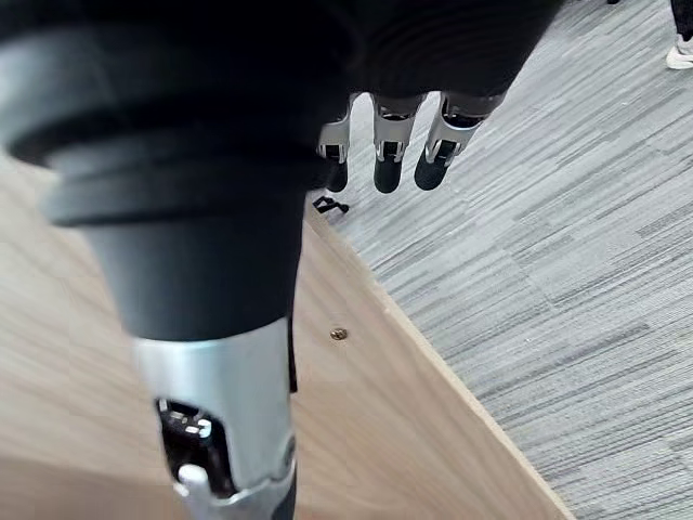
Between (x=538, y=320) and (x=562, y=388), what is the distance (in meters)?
0.17

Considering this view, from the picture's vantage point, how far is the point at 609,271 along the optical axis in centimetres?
72.3

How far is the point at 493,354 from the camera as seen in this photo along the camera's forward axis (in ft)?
2.57

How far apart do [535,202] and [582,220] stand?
164 mm

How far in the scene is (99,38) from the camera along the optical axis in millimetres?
41

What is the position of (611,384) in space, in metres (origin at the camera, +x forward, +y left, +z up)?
(0.593, -0.508, -0.203)

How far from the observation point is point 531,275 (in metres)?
0.84

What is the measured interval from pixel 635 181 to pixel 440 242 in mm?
536

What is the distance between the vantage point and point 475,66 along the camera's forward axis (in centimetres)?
7.6

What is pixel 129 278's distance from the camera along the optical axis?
2.06 inches

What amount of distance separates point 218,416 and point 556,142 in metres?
1.35

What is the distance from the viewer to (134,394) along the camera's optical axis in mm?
186

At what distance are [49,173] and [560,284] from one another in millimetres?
926

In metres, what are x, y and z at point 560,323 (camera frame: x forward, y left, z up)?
(0.724, -0.501, -0.110)

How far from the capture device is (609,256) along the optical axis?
743 mm

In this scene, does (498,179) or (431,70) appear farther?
(498,179)

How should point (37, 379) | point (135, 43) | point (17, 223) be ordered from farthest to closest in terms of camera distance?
point (37, 379)
point (17, 223)
point (135, 43)

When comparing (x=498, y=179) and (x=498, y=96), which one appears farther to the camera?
(x=498, y=179)

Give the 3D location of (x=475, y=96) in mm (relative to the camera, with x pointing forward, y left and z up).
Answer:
(90, -39, 49)

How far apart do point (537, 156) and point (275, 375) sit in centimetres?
130.8

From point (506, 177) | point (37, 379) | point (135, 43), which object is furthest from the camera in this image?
point (506, 177)

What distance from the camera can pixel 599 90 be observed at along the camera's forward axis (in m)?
1.09

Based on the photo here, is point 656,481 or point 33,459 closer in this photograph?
point 33,459
